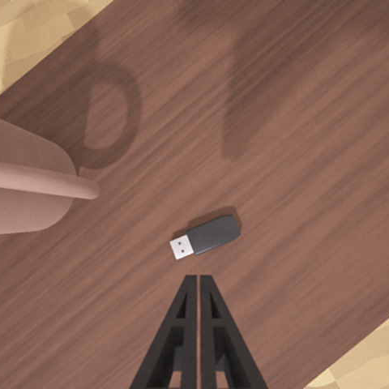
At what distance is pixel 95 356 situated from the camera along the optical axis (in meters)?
0.179

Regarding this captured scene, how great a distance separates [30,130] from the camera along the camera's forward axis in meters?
0.195

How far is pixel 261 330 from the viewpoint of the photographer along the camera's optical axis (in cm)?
17.1

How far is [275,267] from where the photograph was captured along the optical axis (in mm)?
173

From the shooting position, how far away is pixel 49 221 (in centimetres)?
17.9

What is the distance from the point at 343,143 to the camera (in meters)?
0.175

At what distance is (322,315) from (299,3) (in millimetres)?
209

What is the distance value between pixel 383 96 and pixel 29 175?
0.208 m

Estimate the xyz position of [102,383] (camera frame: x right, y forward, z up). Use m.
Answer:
(-0.060, 0.177, -0.123)

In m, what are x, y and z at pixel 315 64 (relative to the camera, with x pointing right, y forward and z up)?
(0.082, 0.181, 0.087)

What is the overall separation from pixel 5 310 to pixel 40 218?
0.075 m

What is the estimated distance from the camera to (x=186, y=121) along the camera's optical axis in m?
0.186

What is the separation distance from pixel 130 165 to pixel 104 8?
0.118 meters

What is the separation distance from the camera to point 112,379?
0.579ft

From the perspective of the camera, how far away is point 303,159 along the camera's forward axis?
0.580 ft

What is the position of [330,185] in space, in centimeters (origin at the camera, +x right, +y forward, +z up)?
(8.8, 17.4, 0.5)
